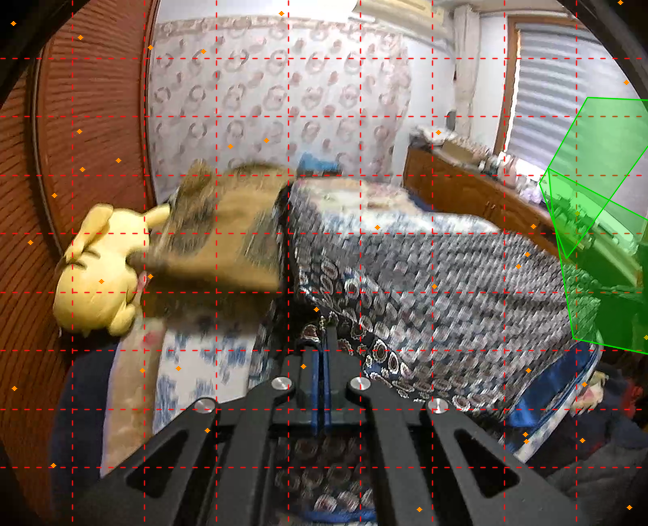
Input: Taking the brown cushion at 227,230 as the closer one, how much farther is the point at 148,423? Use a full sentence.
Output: Taking the brown cushion at 227,230 as the reference, the point at 148,423 is farther away by 5.1 centimetres.
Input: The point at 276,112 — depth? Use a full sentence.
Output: In this image, the depth of the point at 276,112 is roughly 168.0 centimetres.
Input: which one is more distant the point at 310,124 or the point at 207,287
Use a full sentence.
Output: From the camera's viewpoint, the farther of the point at 310,124 and the point at 207,287 is the point at 310,124.
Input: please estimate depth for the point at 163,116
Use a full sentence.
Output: The distance from the camera to the point at 163,116 is 141.2 centimetres.
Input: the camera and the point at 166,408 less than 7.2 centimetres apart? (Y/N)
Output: N
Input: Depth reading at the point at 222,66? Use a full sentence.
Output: The point at 222,66 sits 131.8 centimetres from the camera.
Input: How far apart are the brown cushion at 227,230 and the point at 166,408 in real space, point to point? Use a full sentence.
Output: The straight-line distance between the brown cushion at 227,230 and the point at 166,408 is 18.7 centimetres.
